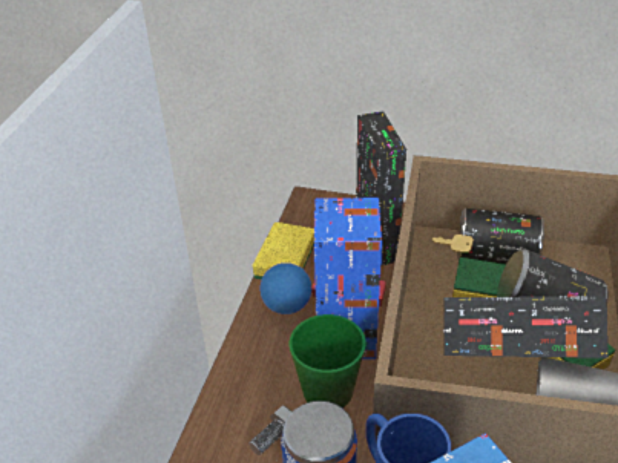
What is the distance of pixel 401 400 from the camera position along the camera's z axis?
0.772m

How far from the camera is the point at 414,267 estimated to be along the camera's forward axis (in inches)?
41.56

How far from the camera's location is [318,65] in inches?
110.68

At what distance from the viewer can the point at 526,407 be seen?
0.740 meters

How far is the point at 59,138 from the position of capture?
932mm

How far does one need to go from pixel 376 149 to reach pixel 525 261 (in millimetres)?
227

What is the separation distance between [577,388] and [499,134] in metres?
1.755

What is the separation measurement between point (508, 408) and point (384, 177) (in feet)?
1.123

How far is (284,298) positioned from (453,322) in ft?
0.830

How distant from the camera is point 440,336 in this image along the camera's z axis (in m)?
0.958

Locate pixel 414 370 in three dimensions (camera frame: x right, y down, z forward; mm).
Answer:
(129, 169, 919)

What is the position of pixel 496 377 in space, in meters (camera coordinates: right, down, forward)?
(0.226, 0.176, 0.906)

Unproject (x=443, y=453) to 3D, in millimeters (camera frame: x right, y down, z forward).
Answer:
(132, 216, 731)

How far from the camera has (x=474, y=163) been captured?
3.409 ft

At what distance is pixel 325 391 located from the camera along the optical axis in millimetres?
845

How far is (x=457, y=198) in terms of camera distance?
3.528 ft
